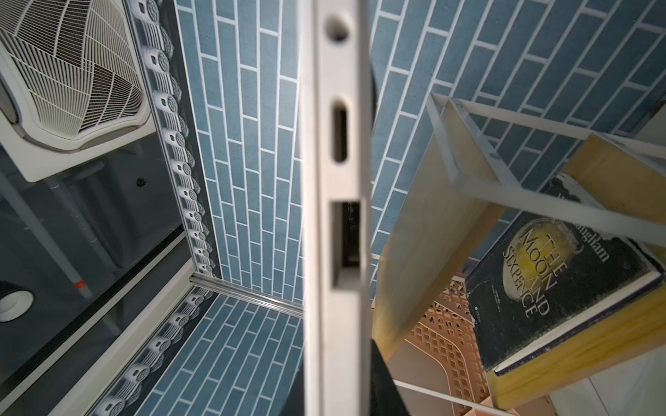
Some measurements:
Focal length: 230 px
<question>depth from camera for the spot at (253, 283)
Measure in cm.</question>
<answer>90.5</answer>
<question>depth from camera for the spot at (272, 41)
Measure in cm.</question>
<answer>44.5</answer>
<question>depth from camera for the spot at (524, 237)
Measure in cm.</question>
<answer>32.9</answer>
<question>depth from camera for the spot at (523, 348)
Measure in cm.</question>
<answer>28.2</answer>
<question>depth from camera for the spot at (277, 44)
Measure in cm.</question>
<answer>44.6</answer>
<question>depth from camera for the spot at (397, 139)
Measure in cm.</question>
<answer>50.2</answer>
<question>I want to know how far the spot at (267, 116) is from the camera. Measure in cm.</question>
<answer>52.7</answer>
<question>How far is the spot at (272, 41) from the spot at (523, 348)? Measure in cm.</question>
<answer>59.8</answer>
